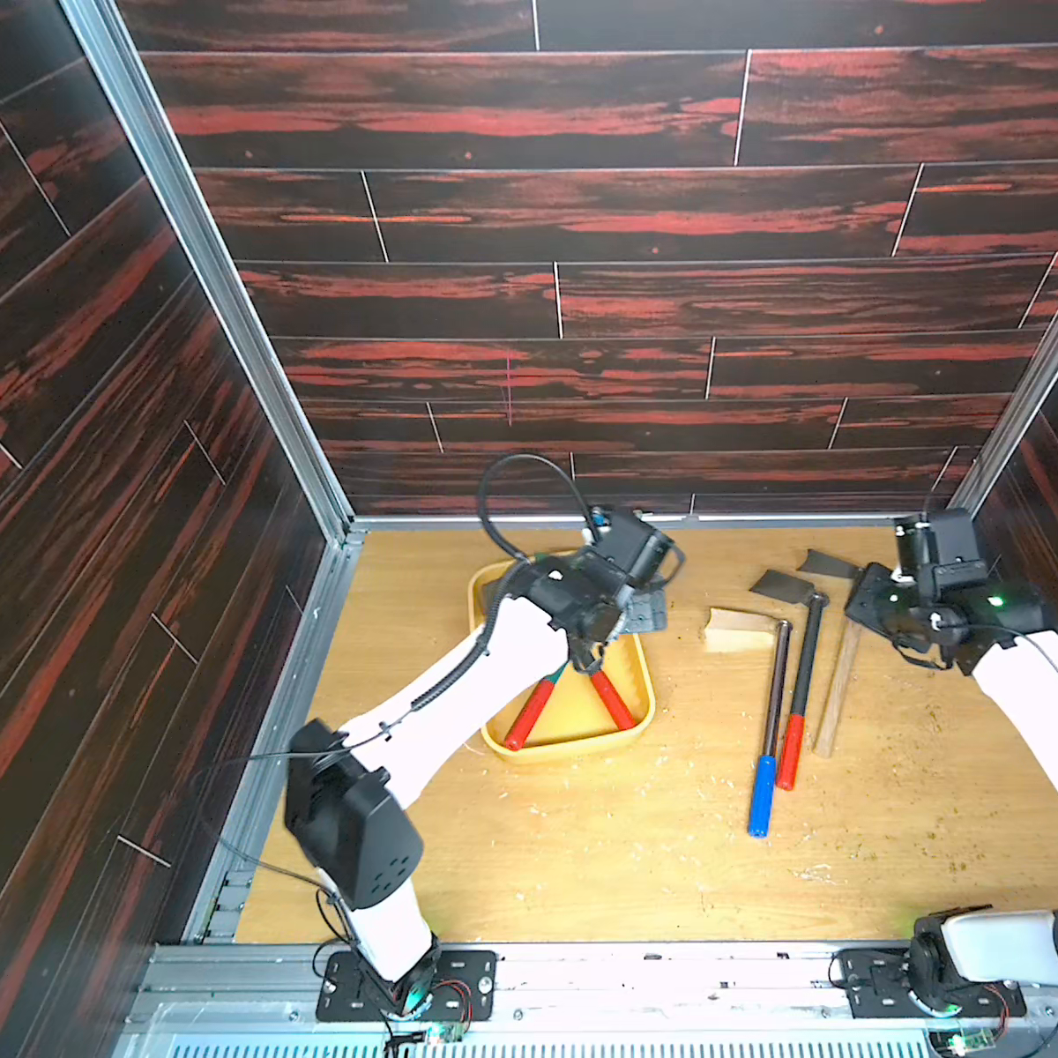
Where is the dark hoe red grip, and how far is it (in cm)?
(768, 582), 106.9 cm
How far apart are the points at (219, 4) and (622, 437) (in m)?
0.705
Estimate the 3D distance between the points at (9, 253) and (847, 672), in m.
1.096
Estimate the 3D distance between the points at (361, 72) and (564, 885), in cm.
98.3
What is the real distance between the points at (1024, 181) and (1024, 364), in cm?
29.4
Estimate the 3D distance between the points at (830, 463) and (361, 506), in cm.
88.3
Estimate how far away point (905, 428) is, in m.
1.093
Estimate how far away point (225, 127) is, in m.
0.763
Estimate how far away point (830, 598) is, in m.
1.100
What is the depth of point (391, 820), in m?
0.437
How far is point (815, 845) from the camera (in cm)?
86.1
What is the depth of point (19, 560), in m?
0.602
